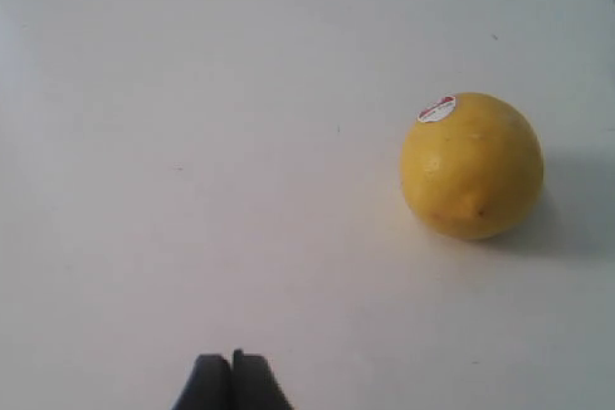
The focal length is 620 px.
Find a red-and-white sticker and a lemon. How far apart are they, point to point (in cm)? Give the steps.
Red-and-white sticker: at (438, 111), depth ~ 25.4 cm
Lemon: at (470, 159), depth ~ 23.5 cm
Gap in the image plane ~ 2.3 cm
Depth gap = 25.4 - 23.5 = 1.9 cm
Distance = sqrt(gap in the image plane**2 + depth gap**2) = sqrt(2.3**2 + 1.9**2) = 3.0 cm
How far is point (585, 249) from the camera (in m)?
0.261
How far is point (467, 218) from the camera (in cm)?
24.3
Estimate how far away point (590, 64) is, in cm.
34.0
